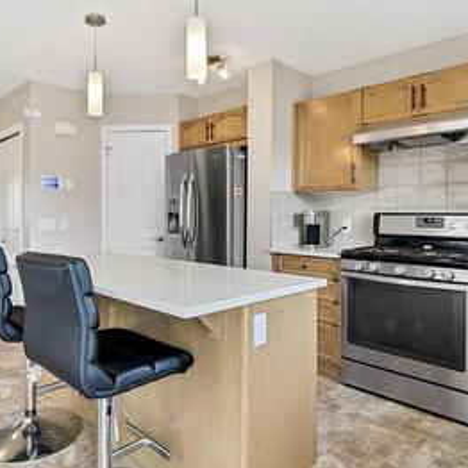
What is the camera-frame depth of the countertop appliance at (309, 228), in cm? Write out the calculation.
Opposite edges: (311, 208), (311, 247)
Physical size across the view: about 33.4 cm
Size in pixels = 247 - 208 = 39 px
Focal length: about 410 px
Depth = focal length * physical size / size in pixels = 410 * 33.4 / 39 = 351.1 cm
